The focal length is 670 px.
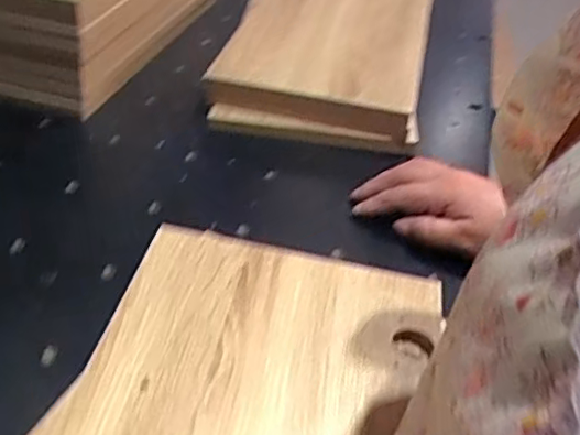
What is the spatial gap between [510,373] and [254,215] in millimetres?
349

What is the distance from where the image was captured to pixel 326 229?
541 millimetres

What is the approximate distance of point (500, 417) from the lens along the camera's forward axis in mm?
207

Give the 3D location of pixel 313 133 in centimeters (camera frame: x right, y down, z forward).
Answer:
(2.1, -7.7, 61.8)

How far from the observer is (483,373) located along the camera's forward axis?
0.23 metres

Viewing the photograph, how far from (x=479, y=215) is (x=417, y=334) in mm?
127

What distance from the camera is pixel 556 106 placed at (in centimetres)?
28.5

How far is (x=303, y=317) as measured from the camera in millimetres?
426

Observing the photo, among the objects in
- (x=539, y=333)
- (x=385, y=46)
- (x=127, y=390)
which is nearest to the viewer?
(x=539, y=333)

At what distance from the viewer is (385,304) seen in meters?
0.44

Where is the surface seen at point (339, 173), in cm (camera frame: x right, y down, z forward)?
(4.3, -3.9, 60.3)

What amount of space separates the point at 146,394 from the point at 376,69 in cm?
42.8

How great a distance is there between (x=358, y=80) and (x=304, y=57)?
6.7cm

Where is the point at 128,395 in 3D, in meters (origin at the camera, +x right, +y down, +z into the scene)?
(-0.088, 0.097, 0.359)

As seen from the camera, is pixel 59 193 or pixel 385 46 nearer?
pixel 59 193

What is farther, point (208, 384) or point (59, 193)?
point (59, 193)

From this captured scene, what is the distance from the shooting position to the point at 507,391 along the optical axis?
21.2cm

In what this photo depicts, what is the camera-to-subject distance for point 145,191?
544 mm

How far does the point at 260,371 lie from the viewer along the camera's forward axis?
38.8cm

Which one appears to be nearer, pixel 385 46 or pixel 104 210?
pixel 104 210

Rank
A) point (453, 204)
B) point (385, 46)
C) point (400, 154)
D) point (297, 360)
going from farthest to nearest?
point (385, 46) → point (400, 154) → point (453, 204) → point (297, 360)

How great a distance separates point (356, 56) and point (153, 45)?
0.22 m

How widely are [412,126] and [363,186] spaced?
97 mm
